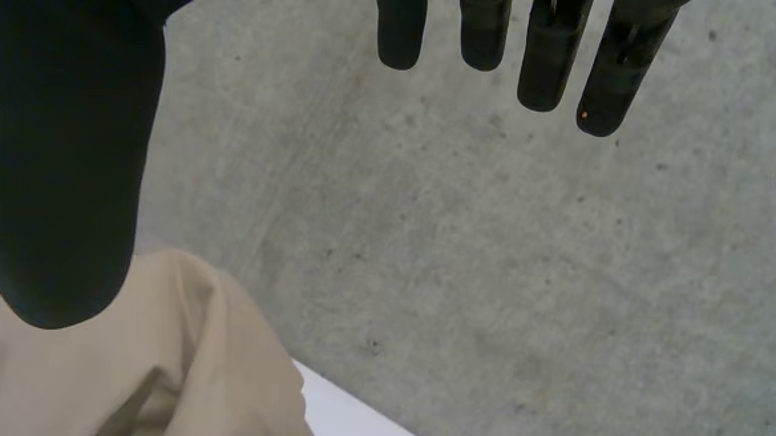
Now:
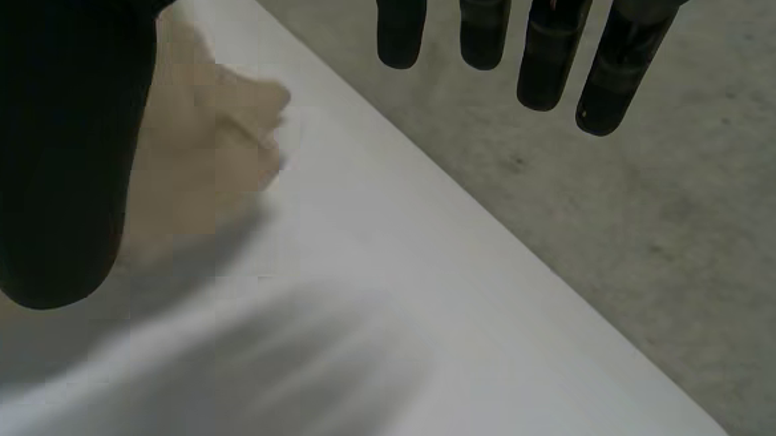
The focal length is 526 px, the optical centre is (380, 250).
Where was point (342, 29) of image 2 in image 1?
[173, 238]
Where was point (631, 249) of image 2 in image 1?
[498, 410]
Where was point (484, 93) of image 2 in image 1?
[326, 284]
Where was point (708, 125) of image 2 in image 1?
[534, 287]
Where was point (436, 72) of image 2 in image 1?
[276, 269]
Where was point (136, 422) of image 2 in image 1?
out of view
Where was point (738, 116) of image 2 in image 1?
[555, 276]
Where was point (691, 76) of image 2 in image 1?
[508, 246]
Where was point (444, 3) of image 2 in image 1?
[270, 204]
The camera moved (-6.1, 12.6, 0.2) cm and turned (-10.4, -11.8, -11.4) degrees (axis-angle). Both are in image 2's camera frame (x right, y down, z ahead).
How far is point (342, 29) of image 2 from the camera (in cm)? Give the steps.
In image 1: (173, 238)
Lens distortion: small
With the camera's turn undone = (173, 238) rotated by (10.4, 11.8, 11.4) degrees = (302, 115)
Parallax in y = 115 - 29 = 86 px
Pixels from centre = 115 - 250 = -135 px
Depth = (focal length * move down - pixels from centre * move ahead) / parallax = (526 * 12.6 - (-135) * 0.2) / 86 = (6627.6 - (-27)) / 86 = 6654.6 / 86 = 77.4 cm
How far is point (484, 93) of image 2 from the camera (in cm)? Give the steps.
In image 1: (326, 284)
Lens distortion: small
With the camera's turn undone = (326, 284) rotated by (10.4, 11.8, 11.4) degrees = (438, 188)
Parallax in y = 188 - 93 = 95 px
Pixels from centre = 188 - 250 = -62 px
Depth = (focal length * move down - pixels from centre * move ahead) / parallax = (526 * 12.6 - (-62) * 0.2) / 95 = (6627.6 - (-12.4)) / 95 = 6640 / 95 = 69.9 cm
